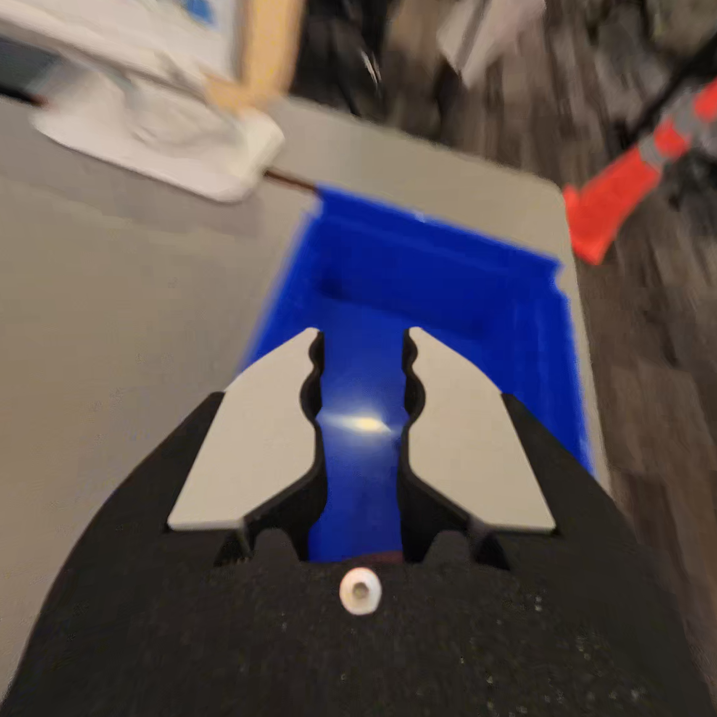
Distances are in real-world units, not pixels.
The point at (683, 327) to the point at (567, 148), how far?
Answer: Around 1.27 m
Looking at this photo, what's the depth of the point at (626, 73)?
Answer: Around 2.72 m
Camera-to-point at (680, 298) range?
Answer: Around 1.59 m
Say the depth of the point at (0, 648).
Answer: Around 0.20 m
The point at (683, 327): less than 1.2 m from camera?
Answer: No
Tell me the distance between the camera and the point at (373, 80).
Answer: Around 1.89 m
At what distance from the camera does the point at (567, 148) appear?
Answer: Around 2.03 m
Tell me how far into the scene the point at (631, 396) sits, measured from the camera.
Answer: Around 1.28 m
